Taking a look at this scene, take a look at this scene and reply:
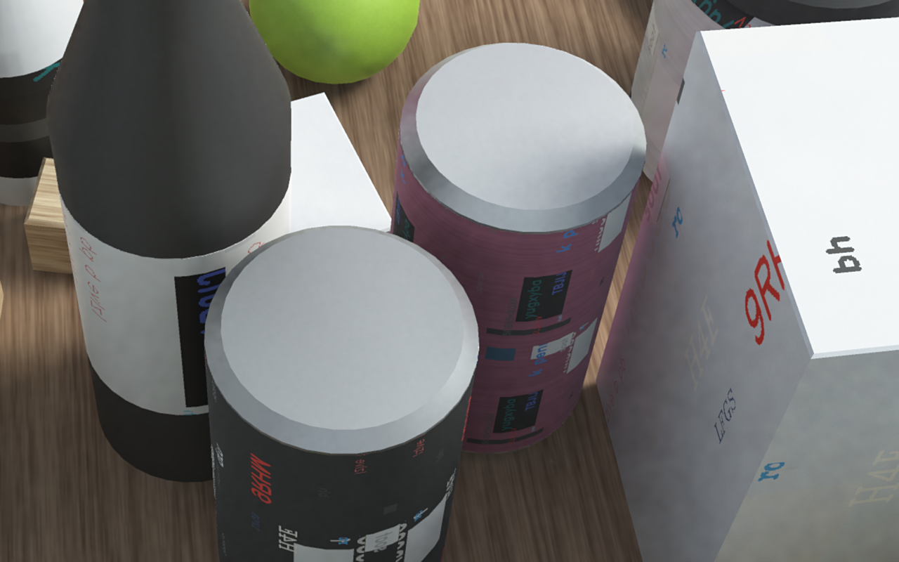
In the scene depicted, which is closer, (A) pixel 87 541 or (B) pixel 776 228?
(B) pixel 776 228

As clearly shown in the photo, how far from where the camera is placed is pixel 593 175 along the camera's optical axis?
0.43 metres

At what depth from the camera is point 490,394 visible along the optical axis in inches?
19.11

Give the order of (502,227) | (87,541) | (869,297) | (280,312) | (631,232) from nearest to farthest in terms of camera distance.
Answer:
(869,297), (280,312), (502,227), (87,541), (631,232)

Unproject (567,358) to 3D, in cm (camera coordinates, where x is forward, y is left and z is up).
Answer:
(48.3, -3.4, -2.3)

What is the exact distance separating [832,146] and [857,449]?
72 millimetres

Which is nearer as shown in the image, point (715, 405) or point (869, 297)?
point (869, 297)

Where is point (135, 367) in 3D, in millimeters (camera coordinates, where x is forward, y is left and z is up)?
(455, 86, -24)

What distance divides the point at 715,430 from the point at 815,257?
70 millimetres

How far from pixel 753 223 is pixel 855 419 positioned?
50 mm

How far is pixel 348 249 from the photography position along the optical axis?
16.10 inches

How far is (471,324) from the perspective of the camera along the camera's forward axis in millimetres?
402

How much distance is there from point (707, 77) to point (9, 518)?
245 millimetres

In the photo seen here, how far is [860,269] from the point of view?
367 millimetres

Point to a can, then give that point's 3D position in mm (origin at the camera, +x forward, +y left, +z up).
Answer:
(521,218), at (421, -18, 16)

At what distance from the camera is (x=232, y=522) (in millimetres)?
436

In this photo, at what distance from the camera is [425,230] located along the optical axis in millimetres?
440

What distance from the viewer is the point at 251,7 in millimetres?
579
